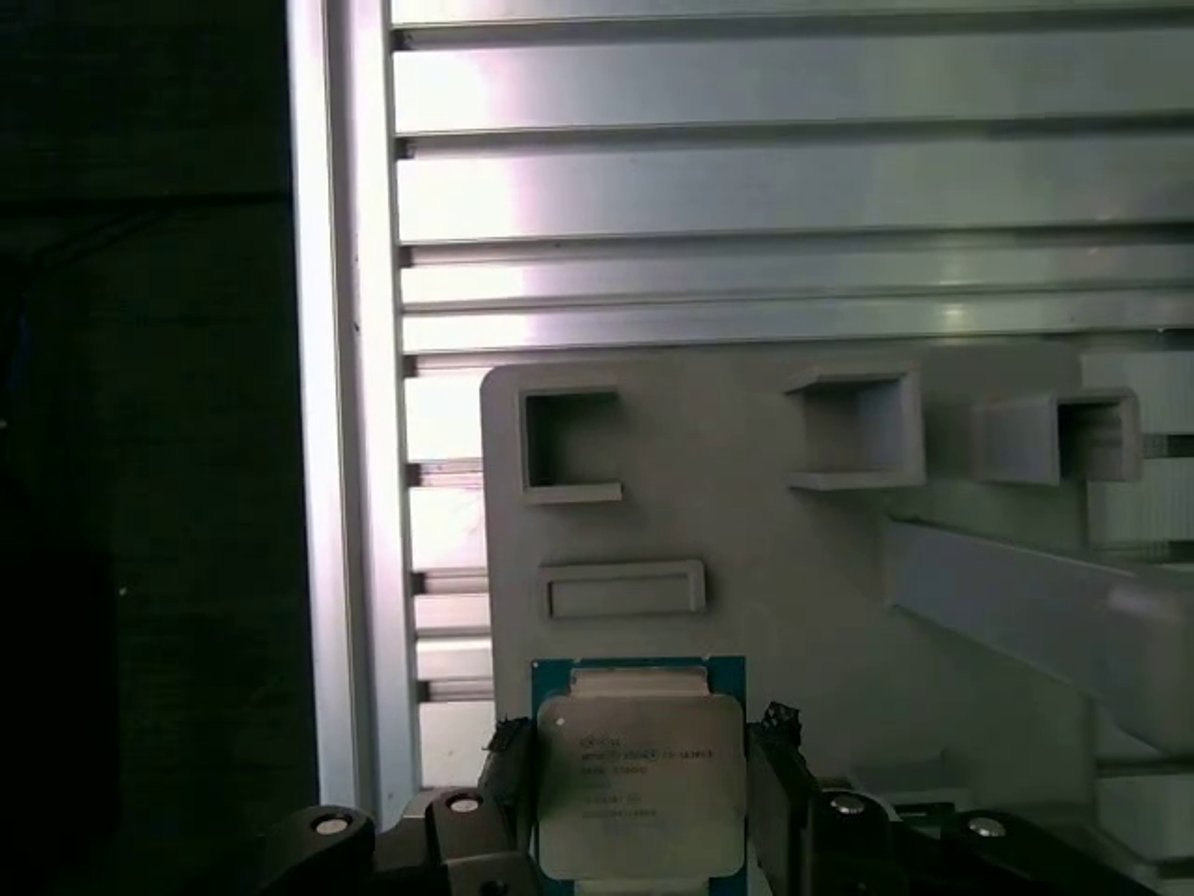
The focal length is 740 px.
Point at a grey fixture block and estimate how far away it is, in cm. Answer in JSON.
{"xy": [860, 406], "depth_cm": 25.9}
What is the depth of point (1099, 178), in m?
0.270
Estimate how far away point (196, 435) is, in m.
1.106
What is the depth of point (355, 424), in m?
0.272
